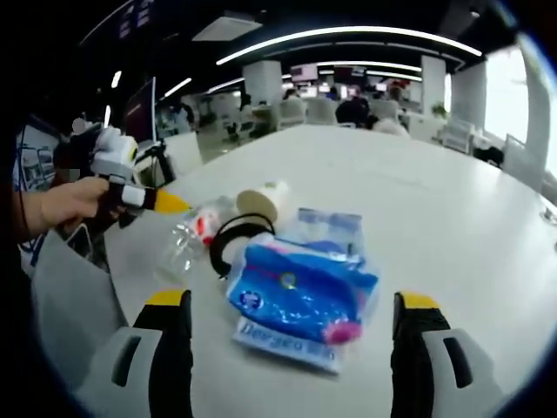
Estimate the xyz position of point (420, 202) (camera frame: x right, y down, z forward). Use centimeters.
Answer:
(28.1, -2.2, 31.8)

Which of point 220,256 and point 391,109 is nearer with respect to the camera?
point 220,256

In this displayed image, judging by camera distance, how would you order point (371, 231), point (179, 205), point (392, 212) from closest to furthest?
point (179, 205)
point (371, 231)
point (392, 212)

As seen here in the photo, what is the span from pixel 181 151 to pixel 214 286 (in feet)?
6.371

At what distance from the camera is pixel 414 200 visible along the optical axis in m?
0.325

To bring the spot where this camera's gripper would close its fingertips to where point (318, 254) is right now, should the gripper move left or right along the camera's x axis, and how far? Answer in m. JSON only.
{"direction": "right", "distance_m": 0.024}

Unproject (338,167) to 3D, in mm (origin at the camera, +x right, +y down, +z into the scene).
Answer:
(135, -123, 479)

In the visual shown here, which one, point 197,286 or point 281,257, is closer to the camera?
point 281,257

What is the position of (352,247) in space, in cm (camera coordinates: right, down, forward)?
(8.6, 4.6, 23.2)

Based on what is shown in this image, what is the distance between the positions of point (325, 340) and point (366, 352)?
0.164 ft

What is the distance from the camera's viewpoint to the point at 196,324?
0.170 meters

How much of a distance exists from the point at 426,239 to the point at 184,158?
2.095m

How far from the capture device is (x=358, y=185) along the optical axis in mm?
393

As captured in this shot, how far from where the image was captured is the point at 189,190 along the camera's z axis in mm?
466

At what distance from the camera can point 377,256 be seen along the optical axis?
231 millimetres

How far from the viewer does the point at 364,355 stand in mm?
129

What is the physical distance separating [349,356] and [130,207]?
12.17 inches

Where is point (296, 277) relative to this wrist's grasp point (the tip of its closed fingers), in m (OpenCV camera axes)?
(-0.004, 0.006, 0.041)

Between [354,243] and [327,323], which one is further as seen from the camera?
[354,243]

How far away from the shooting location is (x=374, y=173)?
0.434 metres

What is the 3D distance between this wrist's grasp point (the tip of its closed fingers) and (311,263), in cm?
4.5

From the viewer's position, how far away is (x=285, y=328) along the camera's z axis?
0.144m

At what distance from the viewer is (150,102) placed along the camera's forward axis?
15.61 inches

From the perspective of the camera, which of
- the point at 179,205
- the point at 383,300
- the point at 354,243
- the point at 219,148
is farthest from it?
the point at 219,148

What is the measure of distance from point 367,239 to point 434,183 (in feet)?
1.053

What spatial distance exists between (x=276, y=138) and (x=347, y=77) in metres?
2.780

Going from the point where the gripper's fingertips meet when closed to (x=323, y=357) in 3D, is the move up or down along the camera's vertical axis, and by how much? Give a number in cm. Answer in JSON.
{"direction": "down", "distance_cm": 6.9}
